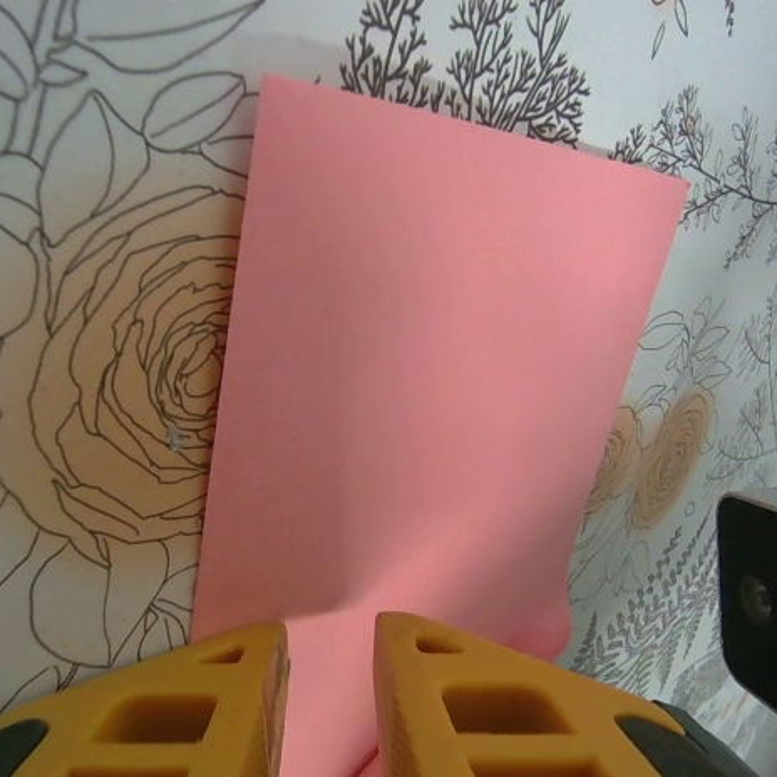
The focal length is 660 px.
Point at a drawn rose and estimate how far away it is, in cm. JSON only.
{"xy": [674, 452], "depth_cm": 17.0}
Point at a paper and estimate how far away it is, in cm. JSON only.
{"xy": [446, 277], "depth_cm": 8.5}
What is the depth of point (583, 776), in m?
0.057
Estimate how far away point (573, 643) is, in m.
0.174
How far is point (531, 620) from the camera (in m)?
0.144
